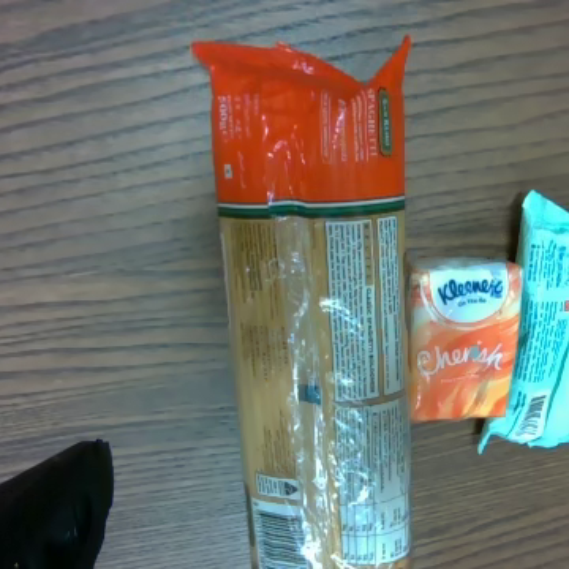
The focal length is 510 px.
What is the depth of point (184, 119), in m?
0.218
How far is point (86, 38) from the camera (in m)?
0.206
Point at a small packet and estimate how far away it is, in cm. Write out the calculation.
Pixel: (463, 290)
Edge pixels: (465, 260), (465, 418)
Size in pixels = 418 - 260 = 158 px
Real size ≈ 7.4 cm
Distance = focal length * real size / size in pixels = 510 * 7.4 / 158 = 23.9 cm
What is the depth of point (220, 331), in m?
0.239
